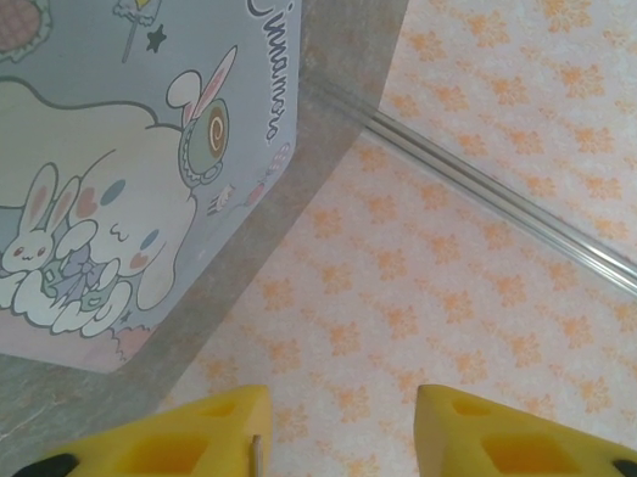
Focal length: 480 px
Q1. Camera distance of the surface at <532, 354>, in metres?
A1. about 0.735 metres

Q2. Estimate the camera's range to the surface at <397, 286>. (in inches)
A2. about 29.9 inches

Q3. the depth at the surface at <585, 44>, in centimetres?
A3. about 49.6 centimetres

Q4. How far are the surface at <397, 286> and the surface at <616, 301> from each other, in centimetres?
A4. about 36.3 centimetres

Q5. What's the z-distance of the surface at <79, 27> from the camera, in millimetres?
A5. about 83 millimetres

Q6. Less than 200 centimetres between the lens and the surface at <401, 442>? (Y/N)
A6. Y

